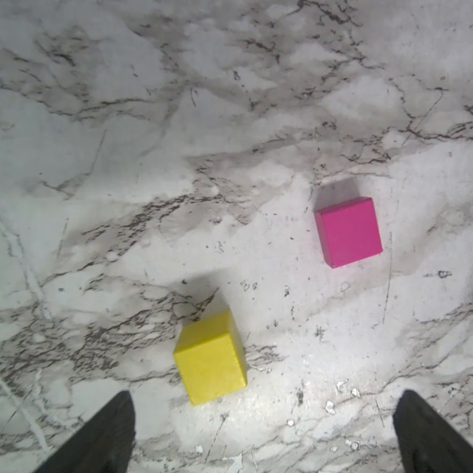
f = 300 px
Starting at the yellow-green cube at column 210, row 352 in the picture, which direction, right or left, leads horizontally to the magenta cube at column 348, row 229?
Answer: Right.
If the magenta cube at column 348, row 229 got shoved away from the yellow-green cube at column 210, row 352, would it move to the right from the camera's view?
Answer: Yes.
